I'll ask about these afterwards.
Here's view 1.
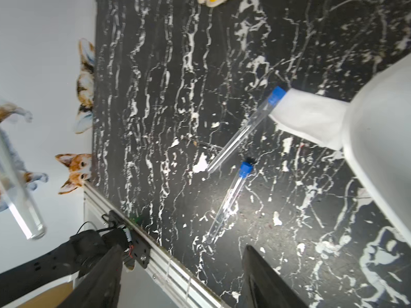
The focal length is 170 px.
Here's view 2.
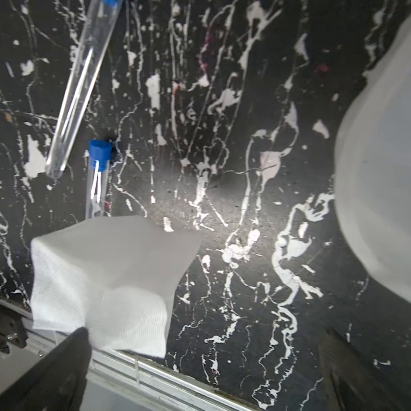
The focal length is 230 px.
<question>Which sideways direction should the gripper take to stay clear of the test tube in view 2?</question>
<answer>right</answer>
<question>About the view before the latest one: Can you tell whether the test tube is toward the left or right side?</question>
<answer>right</answer>
